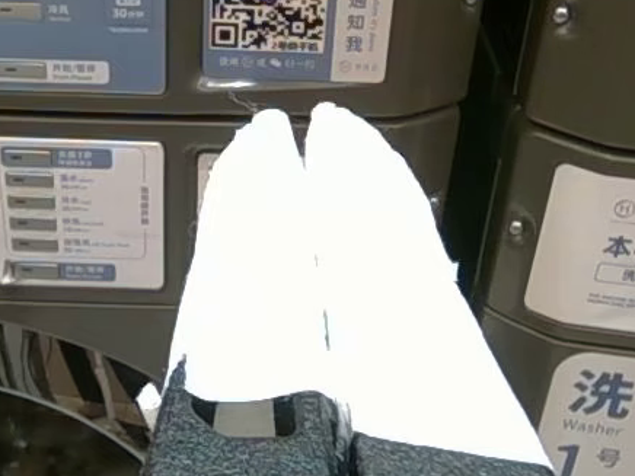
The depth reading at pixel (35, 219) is 55 centimeters.
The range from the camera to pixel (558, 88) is 53 centimeters.
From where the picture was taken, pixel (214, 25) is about 49 centimeters away.
